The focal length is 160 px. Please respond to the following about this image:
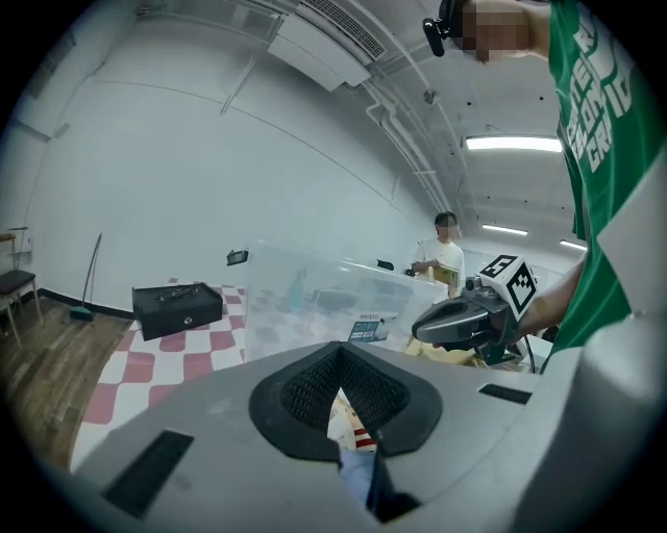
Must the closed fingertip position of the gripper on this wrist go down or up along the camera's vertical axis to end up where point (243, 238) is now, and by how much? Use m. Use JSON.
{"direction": "up", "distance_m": 0.308}

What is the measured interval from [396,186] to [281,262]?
2990 millimetres

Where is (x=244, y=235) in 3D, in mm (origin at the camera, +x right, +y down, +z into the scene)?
(-860, -284, 1344)

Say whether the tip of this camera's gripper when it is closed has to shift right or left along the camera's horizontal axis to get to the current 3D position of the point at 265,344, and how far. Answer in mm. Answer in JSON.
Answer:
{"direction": "left", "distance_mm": 130}

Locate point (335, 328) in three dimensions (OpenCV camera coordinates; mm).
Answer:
(-2, 129, 313)

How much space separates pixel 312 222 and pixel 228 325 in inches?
59.36

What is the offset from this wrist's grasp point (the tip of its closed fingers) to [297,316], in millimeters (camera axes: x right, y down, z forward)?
(-74, 34, 150)

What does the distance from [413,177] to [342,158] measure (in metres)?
1.93

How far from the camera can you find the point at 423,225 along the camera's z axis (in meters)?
3.50

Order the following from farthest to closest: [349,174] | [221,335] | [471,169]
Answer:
[471,169]
[349,174]
[221,335]

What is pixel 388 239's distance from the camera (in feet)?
8.96

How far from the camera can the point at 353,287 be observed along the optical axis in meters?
0.30

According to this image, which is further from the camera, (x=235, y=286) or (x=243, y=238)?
(x=243, y=238)

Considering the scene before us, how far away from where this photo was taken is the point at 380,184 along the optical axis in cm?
232.0

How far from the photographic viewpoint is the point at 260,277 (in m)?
0.21

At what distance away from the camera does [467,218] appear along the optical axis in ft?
13.69

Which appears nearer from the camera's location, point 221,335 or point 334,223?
point 221,335

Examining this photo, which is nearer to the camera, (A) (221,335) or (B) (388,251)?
(A) (221,335)

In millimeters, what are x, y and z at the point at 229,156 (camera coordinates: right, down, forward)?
(-940, -970, 1072)

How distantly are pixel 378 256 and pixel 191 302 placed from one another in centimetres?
259.6

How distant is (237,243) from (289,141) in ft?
3.84

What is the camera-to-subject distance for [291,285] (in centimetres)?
23.5

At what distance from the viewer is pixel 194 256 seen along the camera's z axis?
109.8 cm

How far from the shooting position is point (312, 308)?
10.63 inches

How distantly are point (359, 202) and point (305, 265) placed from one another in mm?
2128

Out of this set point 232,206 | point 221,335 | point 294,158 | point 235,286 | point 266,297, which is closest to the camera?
point 266,297

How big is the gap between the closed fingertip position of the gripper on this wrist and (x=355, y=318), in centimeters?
23.1
